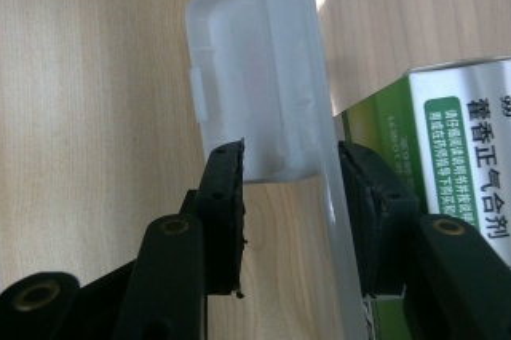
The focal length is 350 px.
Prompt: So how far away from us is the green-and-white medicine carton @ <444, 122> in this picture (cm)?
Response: I'd say 8.4cm.

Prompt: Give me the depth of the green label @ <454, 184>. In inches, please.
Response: About 3.3in.

